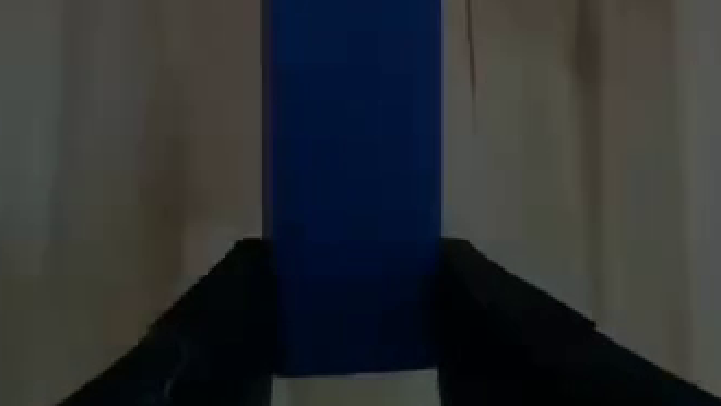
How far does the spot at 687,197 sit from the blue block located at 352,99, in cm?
10.0 cm
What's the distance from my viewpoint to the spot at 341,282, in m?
0.094 m
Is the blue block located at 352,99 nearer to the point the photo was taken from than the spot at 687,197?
yes
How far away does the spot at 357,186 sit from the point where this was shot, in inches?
3.6 in
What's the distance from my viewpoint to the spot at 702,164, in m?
0.162 m
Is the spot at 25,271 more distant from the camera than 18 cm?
no
